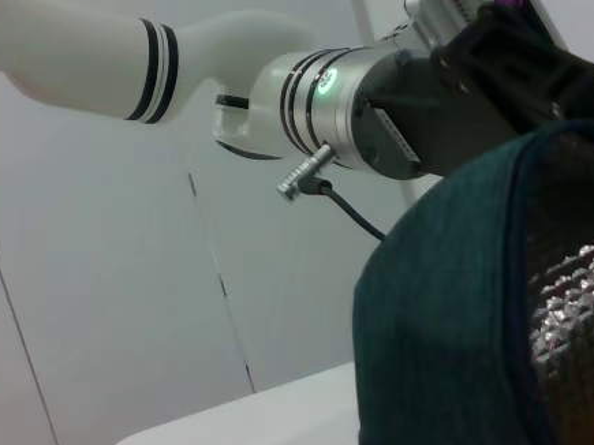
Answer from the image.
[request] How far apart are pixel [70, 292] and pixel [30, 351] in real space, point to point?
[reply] ~0.12 m
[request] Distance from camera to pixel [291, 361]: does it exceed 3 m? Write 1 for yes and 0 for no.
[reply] 0
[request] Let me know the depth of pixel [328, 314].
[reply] ~1.37 m
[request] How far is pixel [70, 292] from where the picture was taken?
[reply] ~1.37 m
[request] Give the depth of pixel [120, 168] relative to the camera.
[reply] ~1.36 m
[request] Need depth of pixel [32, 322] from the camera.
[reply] ~1.37 m
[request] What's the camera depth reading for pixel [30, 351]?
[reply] ~1.38 m
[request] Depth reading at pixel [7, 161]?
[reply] ~1.35 m
